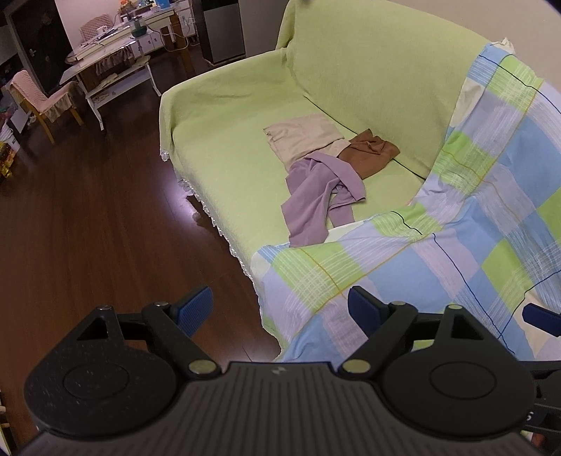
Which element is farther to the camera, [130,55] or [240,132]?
[130,55]

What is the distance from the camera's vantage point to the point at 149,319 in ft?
0.27

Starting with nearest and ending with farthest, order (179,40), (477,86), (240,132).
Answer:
(477,86)
(240,132)
(179,40)

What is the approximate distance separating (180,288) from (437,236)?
0.95m

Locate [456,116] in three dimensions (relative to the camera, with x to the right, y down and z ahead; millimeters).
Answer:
(434, -286, 504)

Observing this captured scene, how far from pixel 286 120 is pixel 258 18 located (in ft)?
5.05

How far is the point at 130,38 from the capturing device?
4.248 ft

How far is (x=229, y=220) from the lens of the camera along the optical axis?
2.326 feet

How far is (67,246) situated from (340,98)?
5.141 ft

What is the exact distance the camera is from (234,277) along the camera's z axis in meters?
1.05

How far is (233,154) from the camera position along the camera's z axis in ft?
2.65

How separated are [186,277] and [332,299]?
0.76m

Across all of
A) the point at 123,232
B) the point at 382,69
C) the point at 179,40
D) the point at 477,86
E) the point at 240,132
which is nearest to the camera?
the point at 477,86

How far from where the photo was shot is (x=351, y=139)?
825mm

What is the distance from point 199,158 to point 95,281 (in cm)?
82.6

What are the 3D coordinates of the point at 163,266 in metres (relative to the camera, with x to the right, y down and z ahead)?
(-0.525, 0.151, 1.075)

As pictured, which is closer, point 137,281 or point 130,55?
point 137,281

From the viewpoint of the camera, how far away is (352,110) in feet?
2.65

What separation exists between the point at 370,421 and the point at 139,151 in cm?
179.5

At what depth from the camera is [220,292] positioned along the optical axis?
101.8 cm

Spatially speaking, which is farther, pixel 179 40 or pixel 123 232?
pixel 179 40

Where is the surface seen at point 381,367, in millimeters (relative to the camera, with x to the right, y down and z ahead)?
(27, 37, 62)

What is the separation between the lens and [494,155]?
45.5cm
